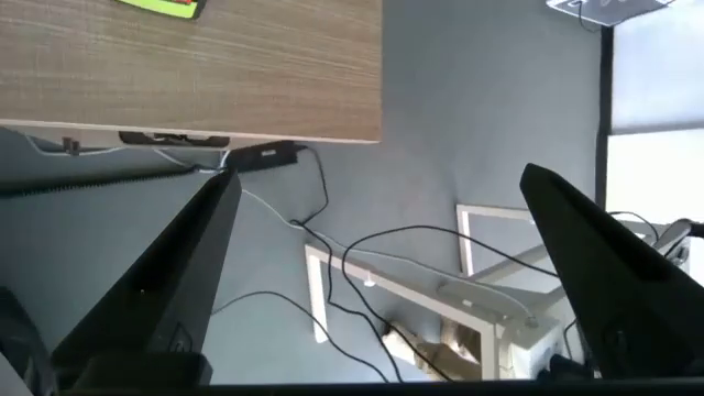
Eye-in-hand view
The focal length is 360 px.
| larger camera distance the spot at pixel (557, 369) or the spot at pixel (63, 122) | the spot at pixel (557, 369) |
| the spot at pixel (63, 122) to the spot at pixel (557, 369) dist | 719 millimeters |
